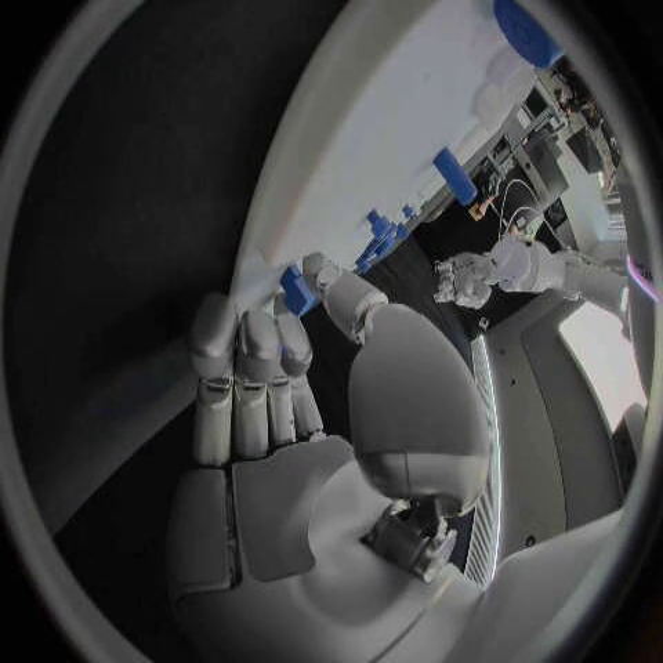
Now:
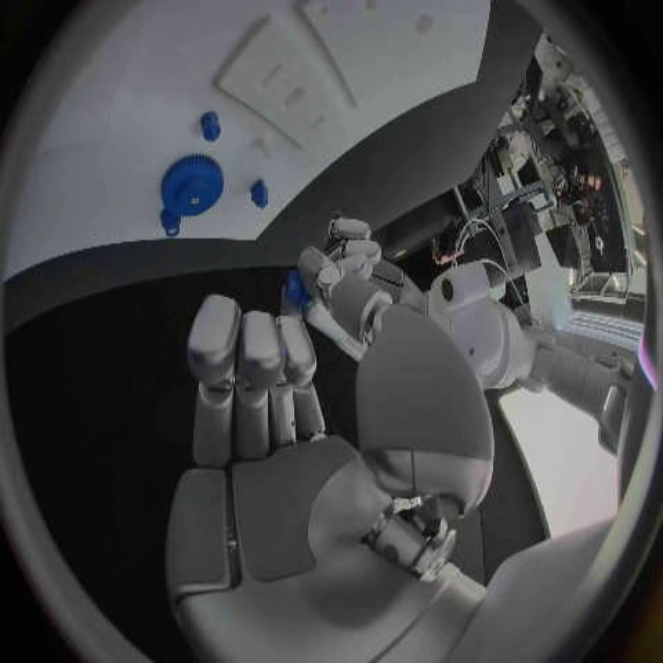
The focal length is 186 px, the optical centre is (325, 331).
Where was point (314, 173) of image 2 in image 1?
[420, 205]
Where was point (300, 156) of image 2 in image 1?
[420, 202]
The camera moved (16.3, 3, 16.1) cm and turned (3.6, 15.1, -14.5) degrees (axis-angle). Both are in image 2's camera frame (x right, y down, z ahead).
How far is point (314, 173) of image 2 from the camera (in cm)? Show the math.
Match in image 1: (420, 205)
Lens distortion: too large to triangulate
Estimated depth ≈ 21.7 cm
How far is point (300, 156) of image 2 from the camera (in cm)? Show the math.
Match in image 1: (420, 202)
Lens distortion: too large to triangulate
Estimated depth ≈ 17.8 cm
